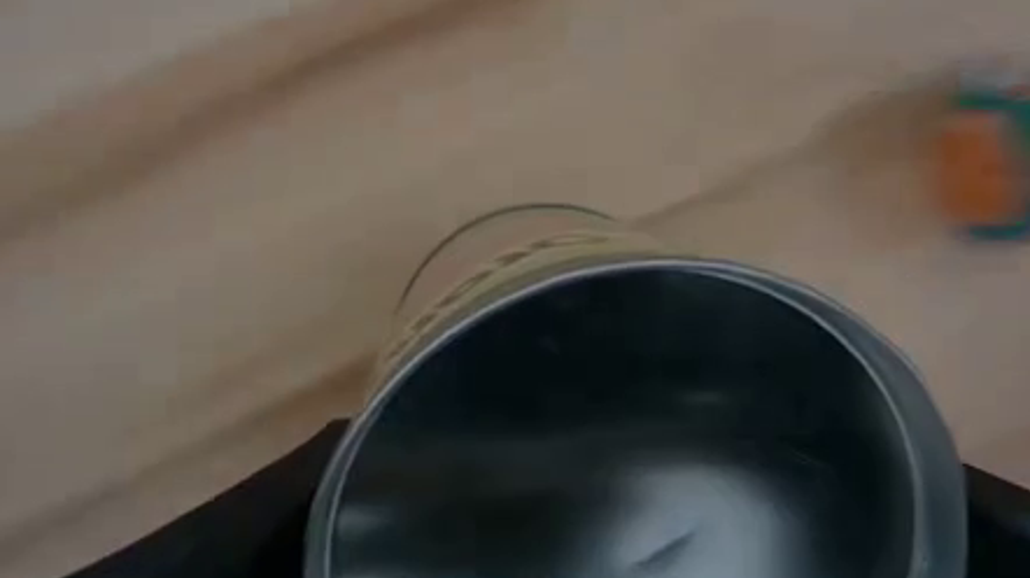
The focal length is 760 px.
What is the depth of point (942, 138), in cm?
25.8
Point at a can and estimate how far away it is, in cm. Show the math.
Pixel: (635, 530)
Edge pixels: (325, 474), (961, 474)
Apparent span = 961 - 325 = 636 px
Actual span ~ 7.0 cm
Depth = focal length * actual span / apparent span = 760 * 7.0 / 636 = 8.4 cm
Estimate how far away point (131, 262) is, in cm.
20.2
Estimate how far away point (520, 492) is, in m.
0.092
